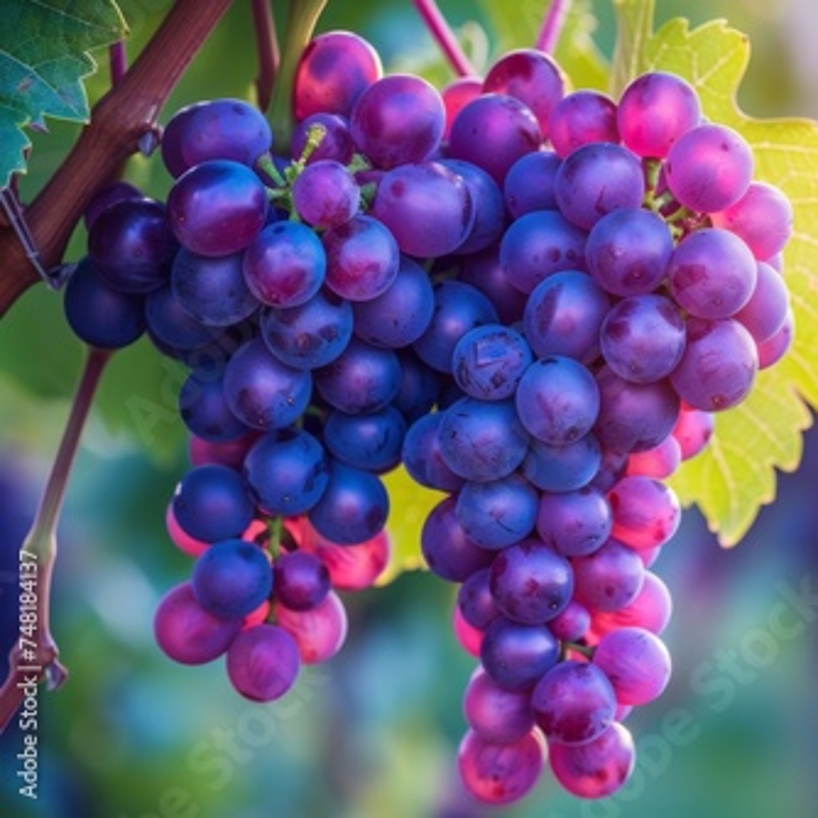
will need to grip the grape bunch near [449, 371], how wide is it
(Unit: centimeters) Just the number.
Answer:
15.2
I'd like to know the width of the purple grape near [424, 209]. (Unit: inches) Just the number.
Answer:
0.7
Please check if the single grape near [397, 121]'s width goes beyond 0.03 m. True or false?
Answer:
False.
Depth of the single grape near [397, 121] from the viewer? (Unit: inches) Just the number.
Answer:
17.5
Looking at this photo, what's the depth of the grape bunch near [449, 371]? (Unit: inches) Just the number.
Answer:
17.7
